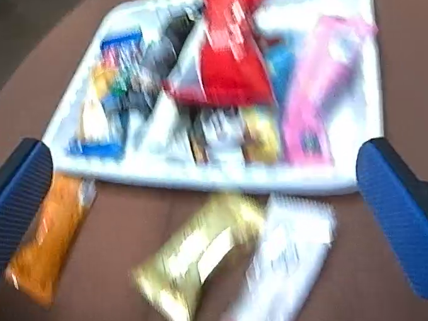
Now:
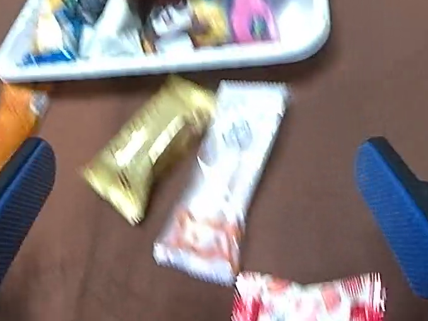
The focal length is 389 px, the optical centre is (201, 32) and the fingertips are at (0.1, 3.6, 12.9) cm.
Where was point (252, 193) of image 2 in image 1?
[296, 313]
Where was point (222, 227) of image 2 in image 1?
out of view
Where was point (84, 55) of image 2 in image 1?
[132, 151]
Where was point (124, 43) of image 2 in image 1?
[173, 148]
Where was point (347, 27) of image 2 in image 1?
[397, 130]
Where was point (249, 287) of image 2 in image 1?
out of view
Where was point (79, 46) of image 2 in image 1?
[127, 136]
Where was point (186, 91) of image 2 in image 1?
[235, 203]
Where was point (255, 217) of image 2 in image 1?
out of view
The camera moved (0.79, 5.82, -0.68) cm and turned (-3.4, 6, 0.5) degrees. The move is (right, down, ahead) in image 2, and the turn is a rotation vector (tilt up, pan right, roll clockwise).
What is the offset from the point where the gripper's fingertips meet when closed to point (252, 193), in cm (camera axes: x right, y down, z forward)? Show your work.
Match in image 1: (296, 313)
Lens distortion: too large to triangulate
Estimated depth: about 19.0 cm
Right of the camera: about 2.7 cm
Down from the camera: about 8.4 cm
Offset = (right, down, depth) - fingertips = (2.7, 8.4, 19.0) - (0.1, 3.6, 12.9) = (2.6, 4.8, 6.1) cm
If I closed now, would that point be between the fingertips? no
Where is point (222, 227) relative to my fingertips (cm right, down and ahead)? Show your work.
Match in image 1: out of view, so can't triangulate
Estimated depth: about 17.6 cm
Right of the camera: about 1.1 cm
Down from the camera: about 9.7 cm
Offset = (right, down, depth) - fingertips = (1.1, 9.7, 17.6) - (0.1, 3.6, 12.9) = (1.0, 6.1, 4.7) cm
If I closed now, would that point be between the fingertips? no
